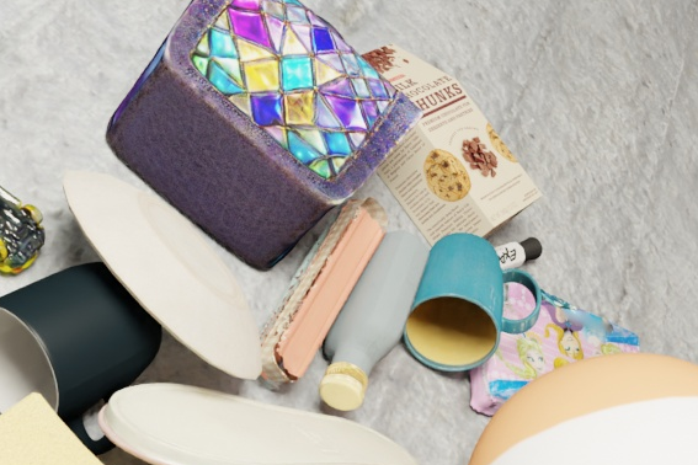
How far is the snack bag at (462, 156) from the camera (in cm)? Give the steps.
Endpoints: (364, 53), (493, 230)
True size ≈ 20.5 cm
Size in pixels = √((493 − 364)² + (230 − 53)²) = 219 px
Focal length ≈ 1130 px
Distance from the camera = focal length × true size ÷ size in pixels = 1130 × 20.5 ÷ 219 = 105.8 cm
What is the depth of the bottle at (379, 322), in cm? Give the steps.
Endpoints: (420, 237), (325, 404)
True size ≈ 15.2 cm
Size in pixels = √((420 − 325)² + (404 − 237)²) = 192 px
Distance from the camera = focal length × true size ÷ size in pixels = 1130 × 15.2 ÷ 192 = 89.5 cm
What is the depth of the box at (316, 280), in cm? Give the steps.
Endpoints: (372, 197), (266, 382)
True size ≈ 16.6 cm
Size in pixels = √((372 − 266)² + (382 − 197)²) = 213 px
Distance from the camera = focal length × true size ÷ size in pixels = 1130 × 16.6 ÷ 213 = 88.1 cm
